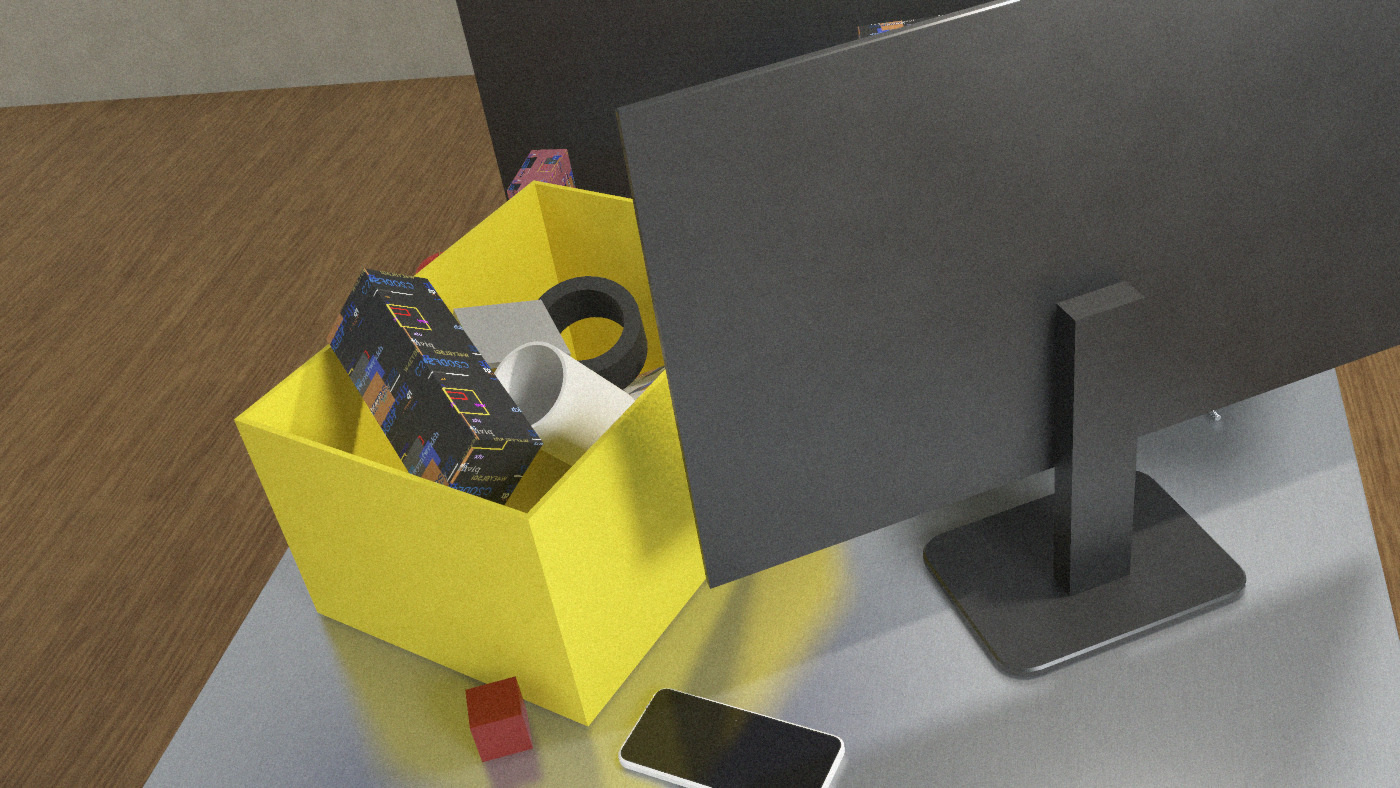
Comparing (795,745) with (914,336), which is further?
(795,745)

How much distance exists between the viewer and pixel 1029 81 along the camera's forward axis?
35.00 inches

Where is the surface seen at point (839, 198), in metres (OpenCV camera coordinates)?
(0.087, -0.123, 0.889)

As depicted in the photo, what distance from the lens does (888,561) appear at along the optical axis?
121.2cm

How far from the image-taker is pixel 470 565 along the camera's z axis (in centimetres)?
106.2

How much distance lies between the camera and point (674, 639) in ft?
3.855

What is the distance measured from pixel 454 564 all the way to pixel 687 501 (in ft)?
0.664

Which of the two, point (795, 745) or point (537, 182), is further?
point (537, 182)

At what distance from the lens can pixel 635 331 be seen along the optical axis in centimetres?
128.4

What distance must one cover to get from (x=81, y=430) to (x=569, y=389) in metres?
2.511

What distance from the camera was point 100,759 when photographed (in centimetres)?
242.9

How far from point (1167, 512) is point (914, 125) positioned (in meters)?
0.491

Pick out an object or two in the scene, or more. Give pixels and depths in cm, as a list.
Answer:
- monitor [1015,284]: 97.6 cm
- tile [508,328]: 126.2 cm

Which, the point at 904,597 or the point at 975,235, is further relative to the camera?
the point at 904,597

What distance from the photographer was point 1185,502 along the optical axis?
1218 mm

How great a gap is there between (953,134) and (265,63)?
13.644 feet

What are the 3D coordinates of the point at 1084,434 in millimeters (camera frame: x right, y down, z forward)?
(282, 30, 1040)

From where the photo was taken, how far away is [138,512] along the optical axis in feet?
9.726
